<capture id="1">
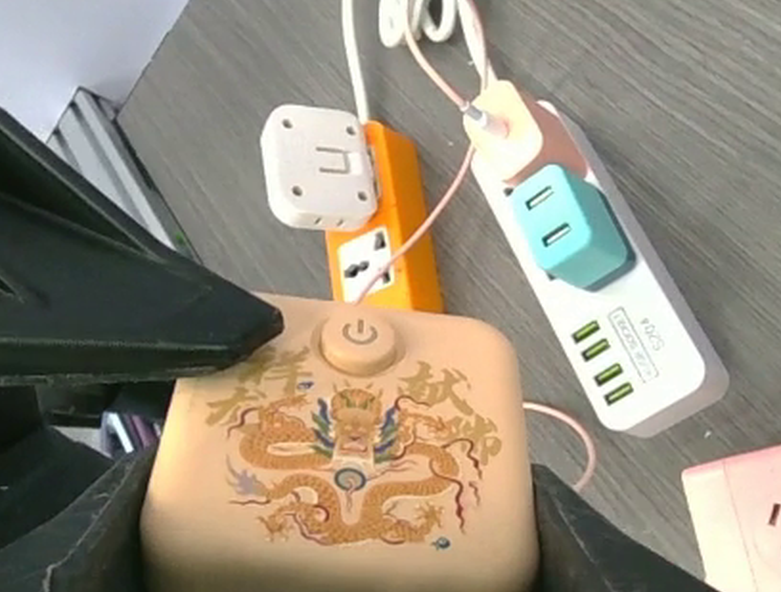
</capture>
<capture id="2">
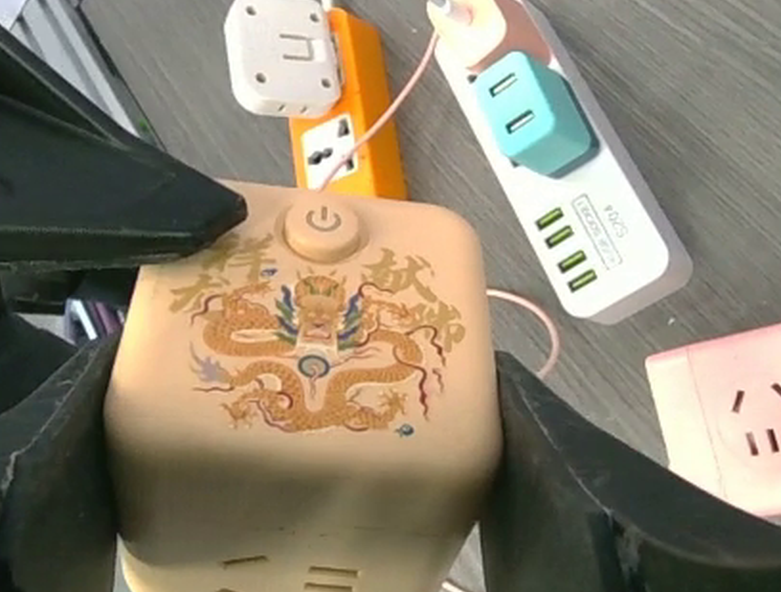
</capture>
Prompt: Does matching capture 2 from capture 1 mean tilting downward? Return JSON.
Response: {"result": "yes"}

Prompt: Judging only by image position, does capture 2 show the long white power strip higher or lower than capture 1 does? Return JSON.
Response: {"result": "higher"}

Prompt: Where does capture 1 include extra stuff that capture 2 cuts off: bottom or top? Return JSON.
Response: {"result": "top"}

